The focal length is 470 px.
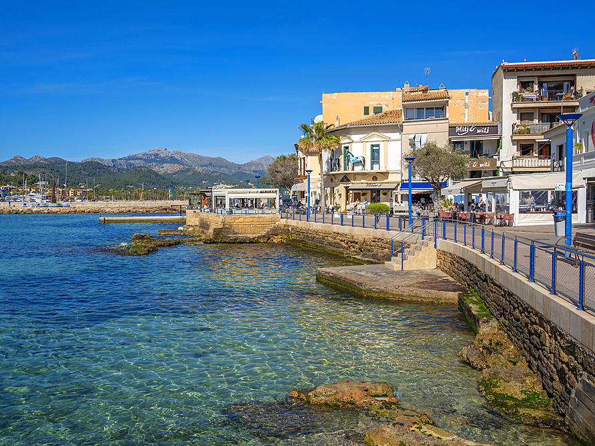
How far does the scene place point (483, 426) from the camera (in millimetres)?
7584

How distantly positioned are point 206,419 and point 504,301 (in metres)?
7.60

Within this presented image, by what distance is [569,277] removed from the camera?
8.02 meters

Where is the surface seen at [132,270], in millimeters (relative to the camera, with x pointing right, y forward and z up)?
(-9177, 26112, -2648)

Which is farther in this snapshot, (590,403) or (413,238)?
(413,238)

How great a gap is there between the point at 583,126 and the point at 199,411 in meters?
33.0

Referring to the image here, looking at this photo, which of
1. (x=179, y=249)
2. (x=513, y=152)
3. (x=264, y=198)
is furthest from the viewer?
(x=264, y=198)

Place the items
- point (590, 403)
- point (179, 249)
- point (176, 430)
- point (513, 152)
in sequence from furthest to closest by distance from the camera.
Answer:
point (513, 152)
point (179, 249)
point (176, 430)
point (590, 403)

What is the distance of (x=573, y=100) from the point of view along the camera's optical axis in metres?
43.4

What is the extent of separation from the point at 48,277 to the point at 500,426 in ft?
74.8

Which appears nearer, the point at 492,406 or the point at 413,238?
the point at 492,406

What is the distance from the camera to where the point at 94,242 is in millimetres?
43777

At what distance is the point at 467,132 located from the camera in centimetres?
4582

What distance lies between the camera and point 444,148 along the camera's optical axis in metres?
41.6

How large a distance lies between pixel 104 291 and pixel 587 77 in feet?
151

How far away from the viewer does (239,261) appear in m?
29.6

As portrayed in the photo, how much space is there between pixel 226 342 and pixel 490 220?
66.3 feet

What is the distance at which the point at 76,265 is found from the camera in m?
28.4

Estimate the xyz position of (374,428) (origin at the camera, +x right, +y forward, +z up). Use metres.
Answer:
(1.19, 7.33, -3.19)

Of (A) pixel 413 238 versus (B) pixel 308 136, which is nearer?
(A) pixel 413 238

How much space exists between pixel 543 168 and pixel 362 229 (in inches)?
939

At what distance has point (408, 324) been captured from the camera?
44.6ft

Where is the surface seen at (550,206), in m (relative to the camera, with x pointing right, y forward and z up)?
(13.93, 26.13, 0.92)
